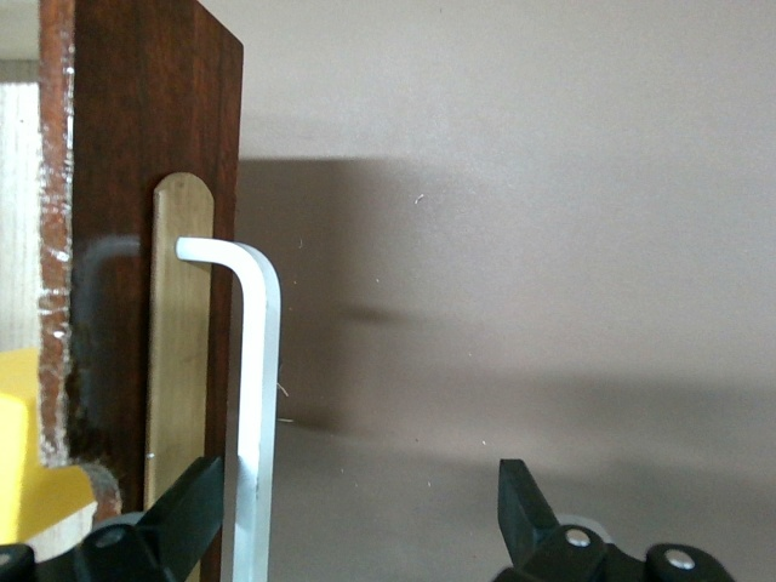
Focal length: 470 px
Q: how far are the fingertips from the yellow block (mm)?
about 105 mm

